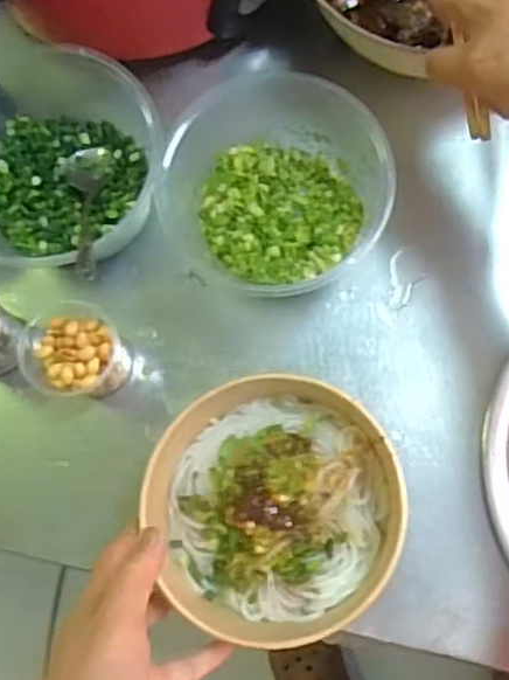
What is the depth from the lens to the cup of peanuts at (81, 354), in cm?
47.5
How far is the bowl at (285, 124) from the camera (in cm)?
47.5
